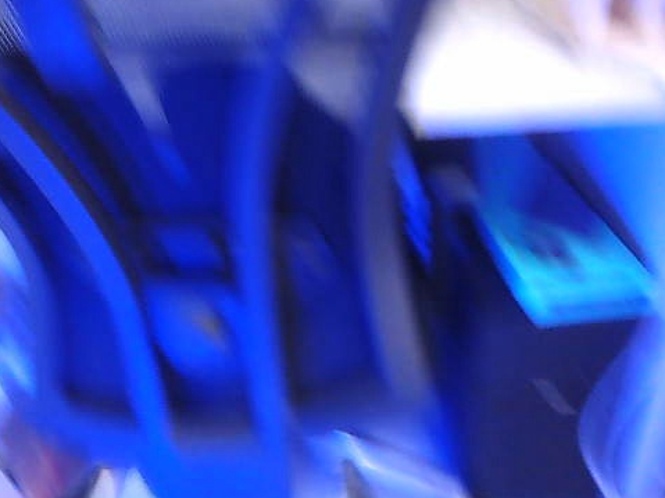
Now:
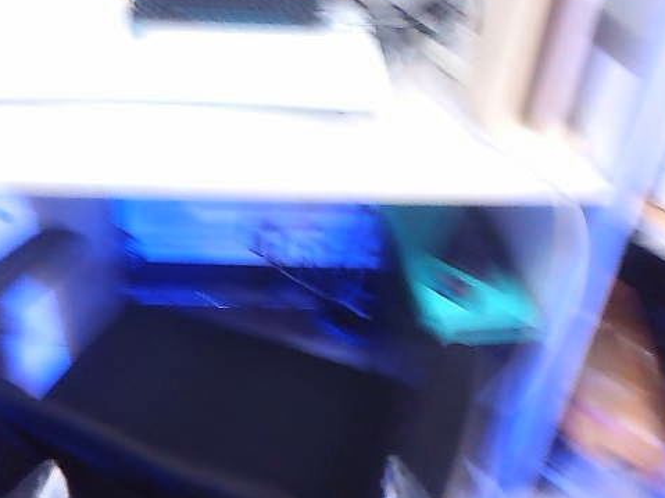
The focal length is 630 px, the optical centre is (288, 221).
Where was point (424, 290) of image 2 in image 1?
[510, 253]
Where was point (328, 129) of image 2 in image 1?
hidden
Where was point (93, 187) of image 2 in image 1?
hidden
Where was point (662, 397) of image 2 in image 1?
out of view
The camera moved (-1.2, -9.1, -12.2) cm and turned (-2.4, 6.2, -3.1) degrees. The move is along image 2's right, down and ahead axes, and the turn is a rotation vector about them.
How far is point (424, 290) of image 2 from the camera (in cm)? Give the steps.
In image 1: (510, 253)
Lens distortion: small
With the camera's turn undone = (510, 253) rotated by (2.4, -6.2, 3.1) degrees = (434, 236)
Shift in y = 236 - 290 = -54 px
Pixels from centre = 236 - 221 = 15 px
Depth = (focal length × move down - pixels from centre × move ahead) / shift = (630 × (-9.1) - 15 × (-12.2)) / (-54) = (-5733 - (-183)) / (-54) = -5550 / (-54) = 102.8 cm
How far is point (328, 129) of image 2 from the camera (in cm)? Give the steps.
In image 1: hidden, so can't triangulate
Depth ≈ 88.2 cm
